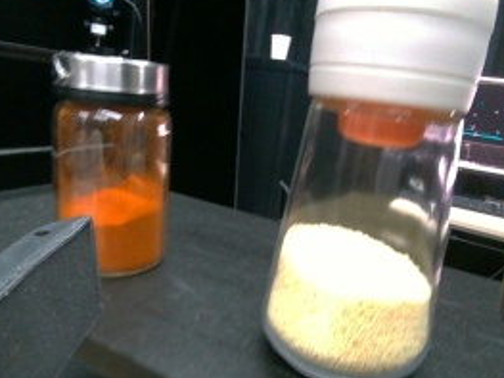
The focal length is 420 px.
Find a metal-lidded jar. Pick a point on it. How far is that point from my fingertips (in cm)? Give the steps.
Where the fingertips would meet: at (295, 233), depth ~ 11.2 cm
Metal-lidded jar: at (110, 164), depth ~ 18.9 cm
Ahead = object depth - fingertip depth = 18.9 - 11.2 = 7.7 cm
Right of the fingertips ~ -7.8 cm
Down from the fingertips ~ -2.6 cm
Distance = sqrt(ahead**2 + right**2 + down**2) = sqrt(7.7**2 + (-7.8)**2 + (-2.6)**2) = 11.3 cm
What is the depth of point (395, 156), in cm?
12.7
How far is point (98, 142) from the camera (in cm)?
18.6
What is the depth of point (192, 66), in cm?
136.7
